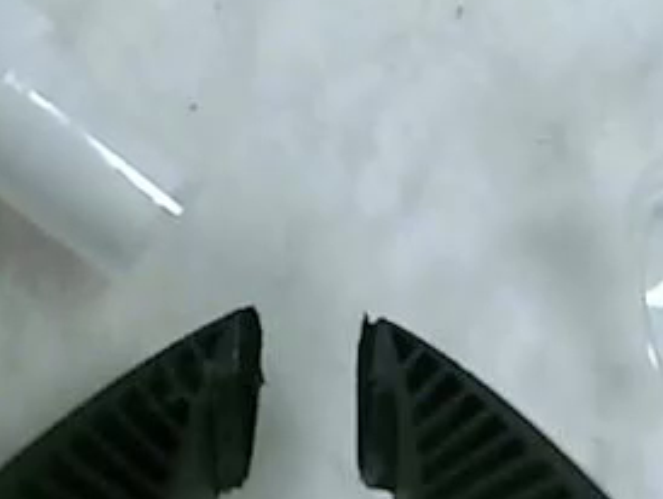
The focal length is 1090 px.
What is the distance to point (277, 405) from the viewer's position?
15.5cm

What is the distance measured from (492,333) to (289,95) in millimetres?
45

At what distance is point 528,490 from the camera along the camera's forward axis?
106 mm

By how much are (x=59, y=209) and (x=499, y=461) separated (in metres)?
0.066

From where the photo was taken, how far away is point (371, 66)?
160mm

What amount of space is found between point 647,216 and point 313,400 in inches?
2.21

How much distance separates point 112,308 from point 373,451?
0.161ft

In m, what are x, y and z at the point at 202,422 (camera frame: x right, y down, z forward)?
(-0.014, 0.019, 0.118)

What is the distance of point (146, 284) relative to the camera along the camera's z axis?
6.13 inches

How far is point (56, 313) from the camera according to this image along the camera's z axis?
0.154m

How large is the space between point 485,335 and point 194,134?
0.051 meters

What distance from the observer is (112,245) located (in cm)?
14.2

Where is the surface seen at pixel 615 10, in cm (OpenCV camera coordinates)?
(4.3, -3.6, 16.3)

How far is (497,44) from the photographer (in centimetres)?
16.2

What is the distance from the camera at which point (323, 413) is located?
0.509 feet

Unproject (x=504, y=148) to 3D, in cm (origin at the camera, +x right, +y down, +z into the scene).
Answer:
(2.6, -1.5, 16.0)

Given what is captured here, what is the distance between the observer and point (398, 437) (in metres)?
0.120

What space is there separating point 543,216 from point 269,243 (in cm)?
4.0
